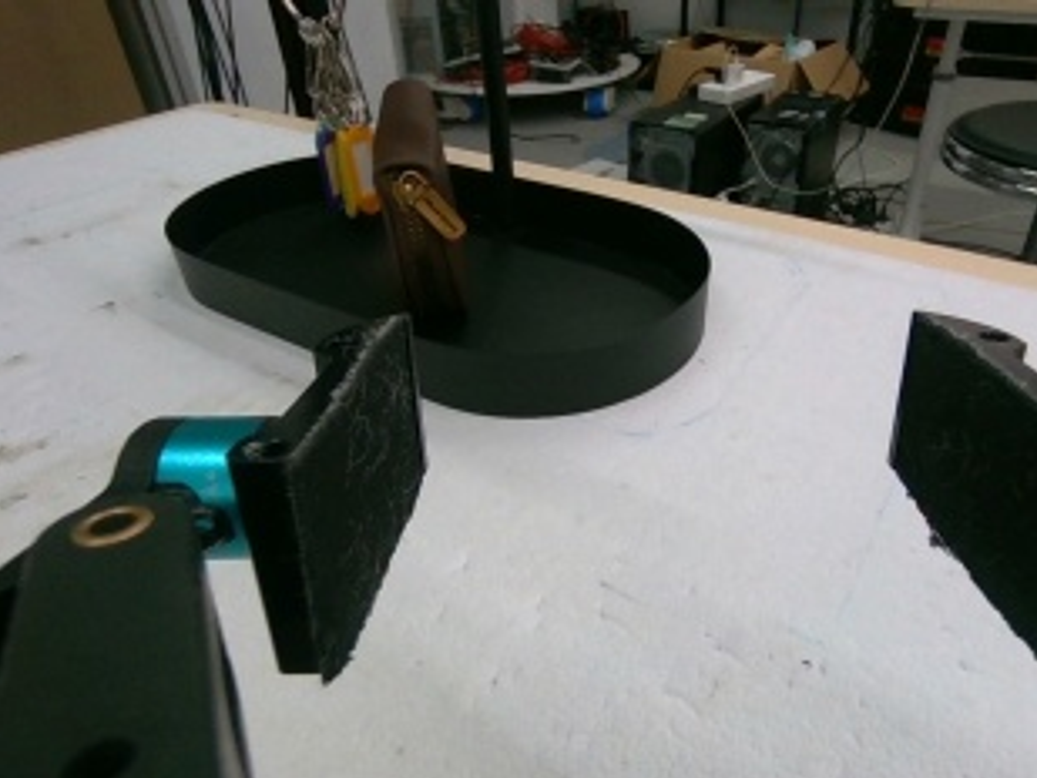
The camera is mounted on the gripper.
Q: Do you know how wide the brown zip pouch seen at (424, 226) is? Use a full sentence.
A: The width of the brown zip pouch seen at (424, 226) is 2.6 centimeters.
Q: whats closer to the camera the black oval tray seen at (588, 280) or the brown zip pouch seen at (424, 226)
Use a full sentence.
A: Checking the black oval tray seen at (588, 280) against the brown zip pouch seen at (424, 226), the one with less depth is the brown zip pouch.
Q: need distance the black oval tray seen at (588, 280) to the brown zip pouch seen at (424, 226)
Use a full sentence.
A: The distance separating the black oval tray seen at (588, 280) and the brown zip pouch seen at (424, 226) is roughly 10.3 centimeters.
